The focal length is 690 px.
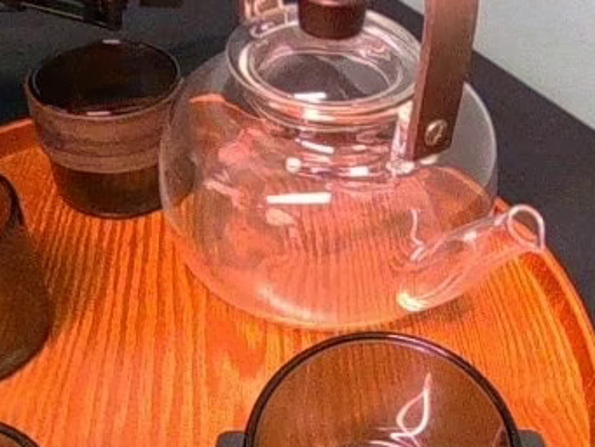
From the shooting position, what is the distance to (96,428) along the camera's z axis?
25.2cm

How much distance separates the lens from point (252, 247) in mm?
263

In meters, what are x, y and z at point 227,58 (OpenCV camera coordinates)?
(-0.026, -0.063, 0.270)

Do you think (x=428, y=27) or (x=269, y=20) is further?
(x=269, y=20)

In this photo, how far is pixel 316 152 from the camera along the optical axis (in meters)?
0.246

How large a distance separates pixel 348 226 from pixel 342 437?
0.077 meters

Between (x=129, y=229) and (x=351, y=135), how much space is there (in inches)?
5.44

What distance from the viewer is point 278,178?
0.252 meters

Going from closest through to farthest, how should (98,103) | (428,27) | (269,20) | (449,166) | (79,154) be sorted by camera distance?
(428,27)
(449,166)
(269,20)
(79,154)
(98,103)

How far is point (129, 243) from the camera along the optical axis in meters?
0.327

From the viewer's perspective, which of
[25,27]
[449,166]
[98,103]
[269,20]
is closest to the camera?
[449,166]

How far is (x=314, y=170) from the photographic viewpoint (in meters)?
0.247

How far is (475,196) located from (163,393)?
0.140m

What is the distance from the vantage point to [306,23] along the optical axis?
0.256 metres

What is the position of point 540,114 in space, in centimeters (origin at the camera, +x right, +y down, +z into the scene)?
(15.1, -6.8, 42.0)

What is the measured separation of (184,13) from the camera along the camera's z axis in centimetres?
52.1

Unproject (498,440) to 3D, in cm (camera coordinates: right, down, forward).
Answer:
(5.2, 5.6, 17.2)

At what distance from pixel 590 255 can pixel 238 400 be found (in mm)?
183

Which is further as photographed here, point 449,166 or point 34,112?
point 34,112

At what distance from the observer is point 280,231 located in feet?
0.838

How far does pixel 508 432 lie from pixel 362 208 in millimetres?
101

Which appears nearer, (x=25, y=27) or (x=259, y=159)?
(x=259, y=159)
